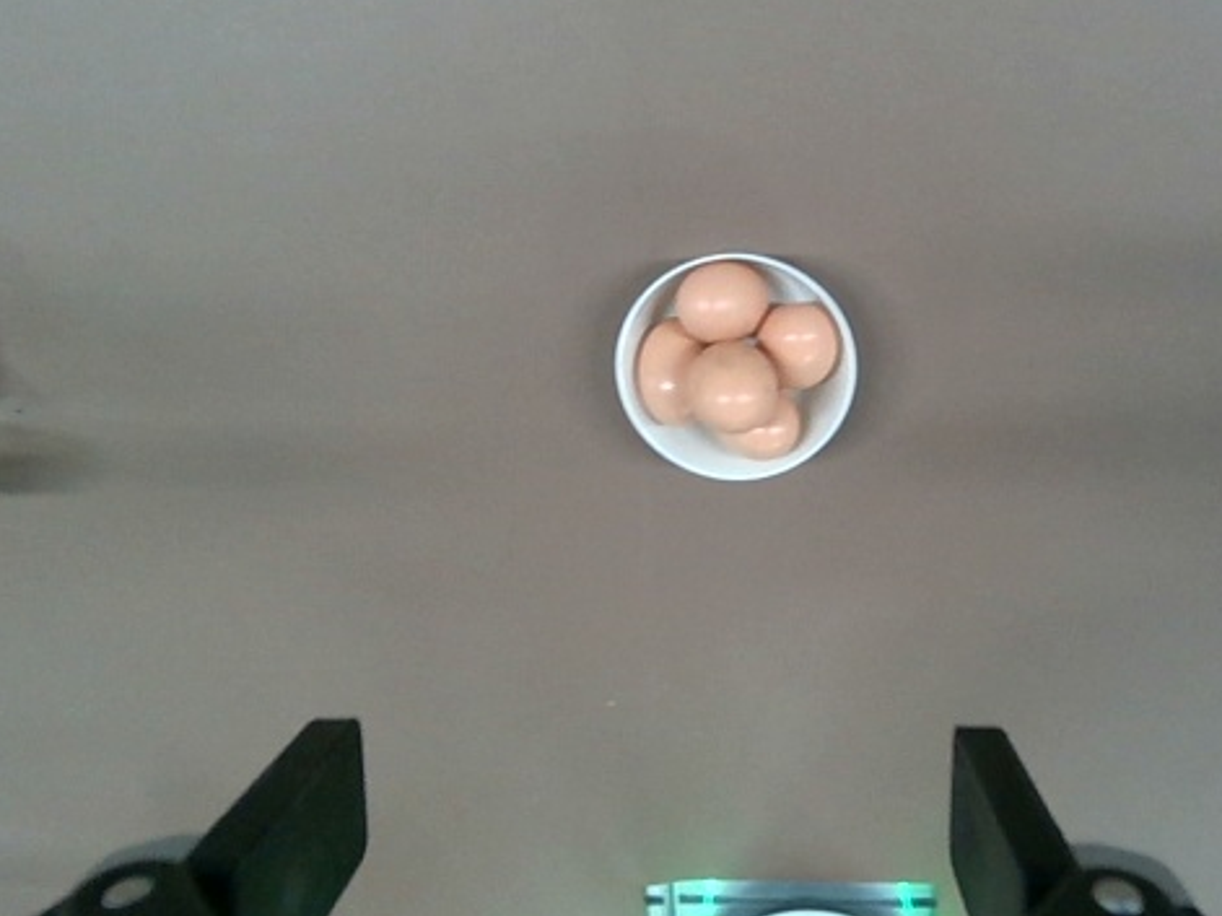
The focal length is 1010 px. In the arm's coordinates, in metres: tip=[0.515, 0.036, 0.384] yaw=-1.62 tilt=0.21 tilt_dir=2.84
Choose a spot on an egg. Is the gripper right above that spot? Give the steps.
Egg: at (722, 299)
Going straight down, the gripper lands at: (739, 287)
Offset right in the image ≈ -0.008 m
Offset up in the image ≈ -0.004 m
Image right, in the arm's axes = (cos(yaw), sin(yaw)) = (cos(-1.62), sin(-1.62)) = (-0.049, -0.999)
Image up, in the arm's axes = (-sin(yaw), cos(yaw)) = (0.999, -0.049)
Move = offset right * image right + offset up * image up = -0.008 * (-0.049, -0.999) + (-0.004) * (0.999, -0.049) = (-0.004, 0.008) m
Goal = tip + move = (0.515, 0.036) + (-0.004, 0.008) = (0.511, 0.044) m
Length of the move = sqrt((-0.004)^2 + 0.008^2) = 0.009 m
Lined up (within 0.02 m)? 0.009 < 0.02, so yes
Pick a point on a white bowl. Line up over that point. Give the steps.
White bowl: at (694, 450)
Going straight down, the gripper lands at: (739, 287)
Offset right in the image ≈ -0.025 m
Offset up in the image ≈ -0.087 m
Image right, in the arm's axes = (cos(yaw), sin(yaw)) = (cos(-1.62), sin(-1.62)) = (-0.049, -0.999)
Image up, in the arm's axes = (-sin(yaw), cos(yaw)) = (0.999, -0.049)
Move = offset right * image right + offset up * image up = -0.025 * (-0.049, -0.999) + (-0.087) * (0.999, -0.049) = (-0.086, 0.029) m
Goal = tip + move = (0.515, 0.036) + (-0.086, 0.029) = (0.429, 0.065) m
Length of the move = sqrt((-0.086)^2 + 0.029^2) = 0.091 m
Lined up before moving (within 0.02 m)? 0.091 >= 0.02, so no
